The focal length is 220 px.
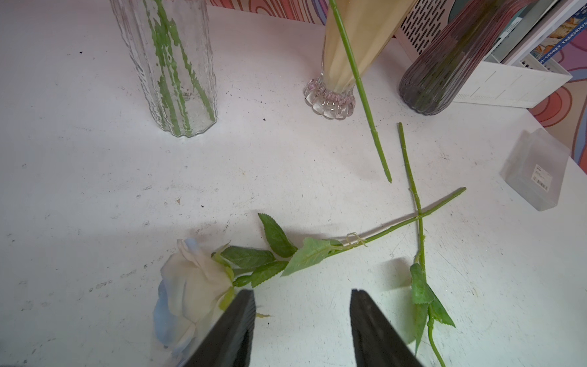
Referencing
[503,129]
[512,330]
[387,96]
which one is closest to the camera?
[512,330]

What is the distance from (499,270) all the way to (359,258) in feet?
0.681

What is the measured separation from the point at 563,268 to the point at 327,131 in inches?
15.77

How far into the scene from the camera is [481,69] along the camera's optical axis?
1.339ft

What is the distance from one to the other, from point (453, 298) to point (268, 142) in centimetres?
29.2

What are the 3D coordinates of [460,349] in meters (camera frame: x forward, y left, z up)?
(0.234, -0.178, -0.165)

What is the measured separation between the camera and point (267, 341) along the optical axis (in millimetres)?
202

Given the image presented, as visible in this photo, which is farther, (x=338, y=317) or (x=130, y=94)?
(x=130, y=94)

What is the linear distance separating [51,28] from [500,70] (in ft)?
2.496

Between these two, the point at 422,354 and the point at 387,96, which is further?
the point at 387,96

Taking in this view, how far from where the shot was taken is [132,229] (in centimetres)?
22.1

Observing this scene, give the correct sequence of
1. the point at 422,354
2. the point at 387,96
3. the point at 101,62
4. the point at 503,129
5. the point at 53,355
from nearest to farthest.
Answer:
the point at 53,355 → the point at 422,354 → the point at 101,62 → the point at 387,96 → the point at 503,129

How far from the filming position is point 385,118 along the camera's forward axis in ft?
1.297

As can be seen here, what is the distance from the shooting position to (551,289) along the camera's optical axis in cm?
29.7

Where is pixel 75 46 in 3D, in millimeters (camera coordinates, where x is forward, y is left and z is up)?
(315, 303, 180)

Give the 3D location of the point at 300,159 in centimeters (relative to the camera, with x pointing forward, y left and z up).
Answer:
(30.7, -1.1, 3.1)

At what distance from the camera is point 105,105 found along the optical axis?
28.0 centimetres

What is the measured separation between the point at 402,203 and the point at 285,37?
1.237ft

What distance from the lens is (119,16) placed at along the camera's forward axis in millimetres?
181

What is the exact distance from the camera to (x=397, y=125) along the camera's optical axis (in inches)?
15.47

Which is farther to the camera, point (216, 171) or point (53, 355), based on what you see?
point (216, 171)

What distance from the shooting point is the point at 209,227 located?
9.36 inches

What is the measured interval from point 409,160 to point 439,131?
121 mm
